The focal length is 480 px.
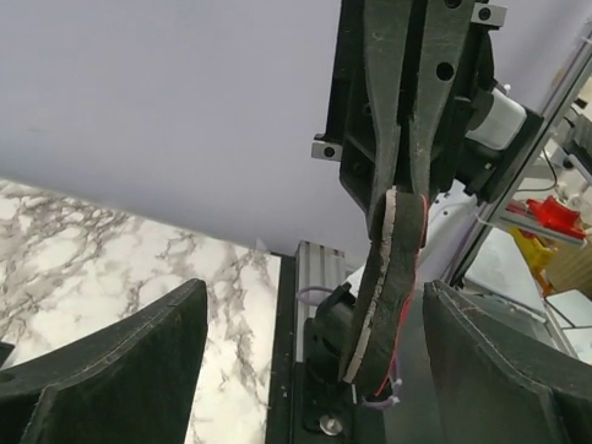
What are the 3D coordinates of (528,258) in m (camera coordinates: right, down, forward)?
(1.361, 0.211, 2.695)

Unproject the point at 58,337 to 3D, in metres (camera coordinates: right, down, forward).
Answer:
(-0.286, 0.140, 0.597)

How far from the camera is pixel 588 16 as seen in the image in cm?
68.9

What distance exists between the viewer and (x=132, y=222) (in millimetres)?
828

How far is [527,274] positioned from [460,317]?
110.3 centimetres

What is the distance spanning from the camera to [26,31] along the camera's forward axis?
0.741m

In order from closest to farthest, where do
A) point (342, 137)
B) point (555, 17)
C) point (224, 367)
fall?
point (342, 137) < point (224, 367) < point (555, 17)

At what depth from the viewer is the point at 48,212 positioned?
0.781m

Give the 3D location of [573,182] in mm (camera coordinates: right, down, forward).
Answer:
(882, -128, 1458)

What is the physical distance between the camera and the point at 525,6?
2.255 ft

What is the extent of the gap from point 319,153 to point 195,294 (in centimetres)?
14.6

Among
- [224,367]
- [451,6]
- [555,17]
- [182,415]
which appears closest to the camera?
[182,415]

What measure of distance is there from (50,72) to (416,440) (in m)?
0.765

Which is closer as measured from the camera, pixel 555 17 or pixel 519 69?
pixel 555 17

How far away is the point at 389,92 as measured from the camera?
20.6 centimetres

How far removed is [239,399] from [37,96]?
0.571 metres

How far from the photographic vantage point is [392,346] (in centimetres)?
15.8

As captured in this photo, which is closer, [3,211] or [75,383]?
[75,383]

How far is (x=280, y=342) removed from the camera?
0.708 m

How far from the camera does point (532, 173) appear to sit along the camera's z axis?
0.895 meters

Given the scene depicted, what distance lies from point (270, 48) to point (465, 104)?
1.803 feet

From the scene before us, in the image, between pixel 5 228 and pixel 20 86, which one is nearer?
pixel 5 228

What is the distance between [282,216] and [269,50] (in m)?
0.298
